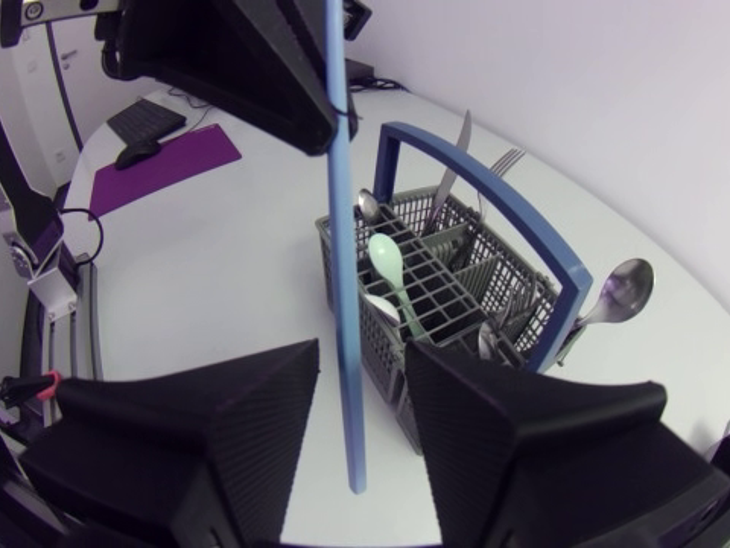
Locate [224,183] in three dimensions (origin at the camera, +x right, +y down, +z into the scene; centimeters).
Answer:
(-25.9, -16.4, 58.3)

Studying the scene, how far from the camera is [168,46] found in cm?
7.6

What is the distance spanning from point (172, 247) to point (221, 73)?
1.527 feet

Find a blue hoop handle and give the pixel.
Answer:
(387,174)

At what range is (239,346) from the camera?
0.361 meters

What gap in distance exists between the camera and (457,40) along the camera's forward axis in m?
0.714

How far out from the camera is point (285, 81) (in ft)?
0.221

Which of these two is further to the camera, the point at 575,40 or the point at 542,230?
the point at 575,40

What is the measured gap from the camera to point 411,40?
2.754 feet

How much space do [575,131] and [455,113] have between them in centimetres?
35.6

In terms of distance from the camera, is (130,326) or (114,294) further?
(114,294)

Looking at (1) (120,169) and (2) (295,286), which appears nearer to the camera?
(2) (295,286)

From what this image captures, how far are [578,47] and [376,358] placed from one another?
2.235ft

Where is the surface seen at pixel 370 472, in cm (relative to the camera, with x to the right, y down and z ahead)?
(0.5, 17.9, 27.5)

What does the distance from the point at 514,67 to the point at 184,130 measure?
0.837m

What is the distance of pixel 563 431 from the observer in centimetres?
3.7

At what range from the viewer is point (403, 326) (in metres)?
0.241

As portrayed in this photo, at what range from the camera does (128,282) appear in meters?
0.416
